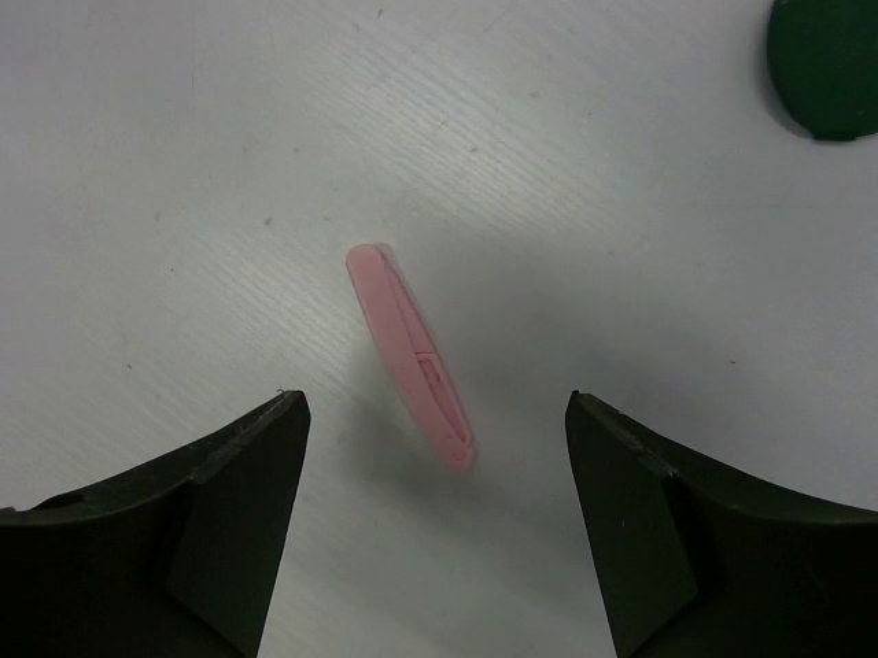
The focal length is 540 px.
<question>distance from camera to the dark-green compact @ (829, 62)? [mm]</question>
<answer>Looks like 147 mm.</answer>
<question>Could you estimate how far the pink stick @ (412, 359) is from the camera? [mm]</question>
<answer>Estimated at 175 mm.</answer>
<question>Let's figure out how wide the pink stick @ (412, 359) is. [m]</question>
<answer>Probably around 0.017 m.</answer>
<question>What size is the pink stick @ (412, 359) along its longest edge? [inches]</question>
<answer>Somewhere around 3.2 in.</answer>
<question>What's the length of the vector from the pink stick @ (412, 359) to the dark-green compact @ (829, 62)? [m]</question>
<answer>Just about 0.145 m.</answer>
